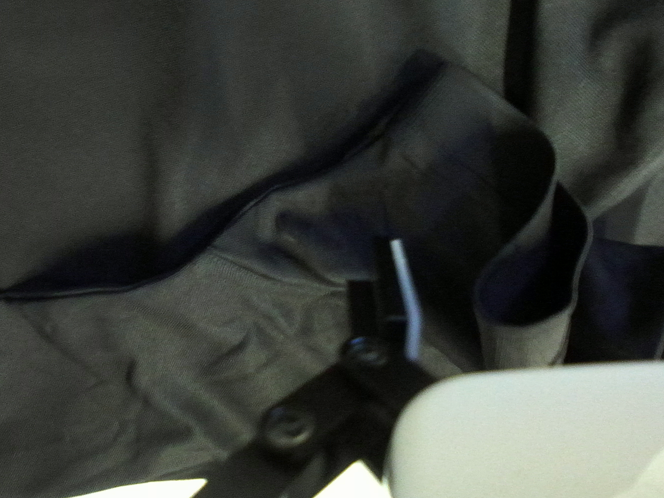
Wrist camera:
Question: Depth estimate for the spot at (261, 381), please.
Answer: Estimated at 0.25 m.

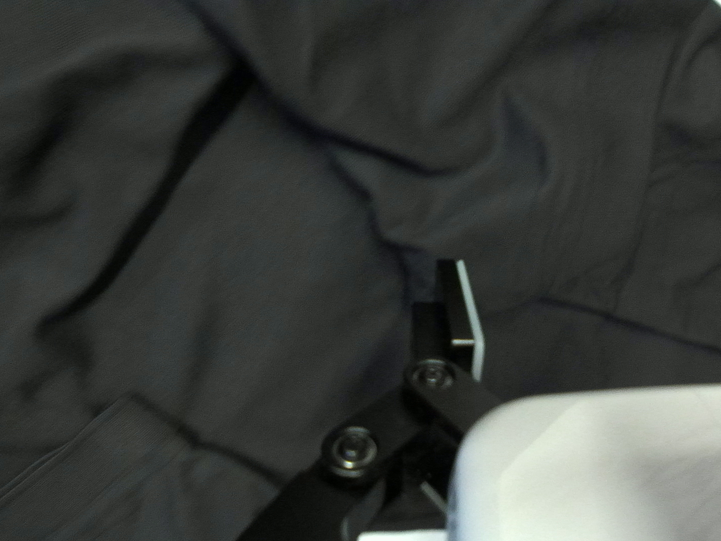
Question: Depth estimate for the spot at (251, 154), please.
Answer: Estimated at 0.20 m.

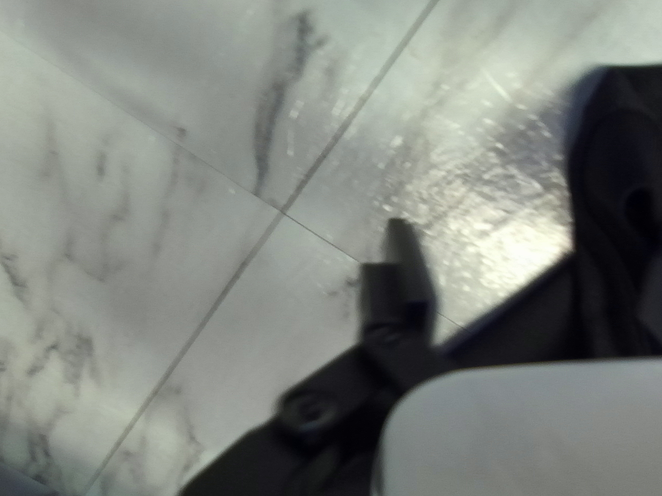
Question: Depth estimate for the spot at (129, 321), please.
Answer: Estimated at 0.26 m.

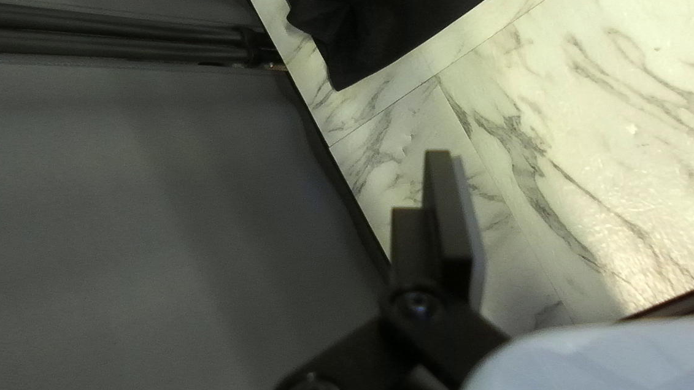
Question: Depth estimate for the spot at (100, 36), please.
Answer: Estimated at 0.62 m.

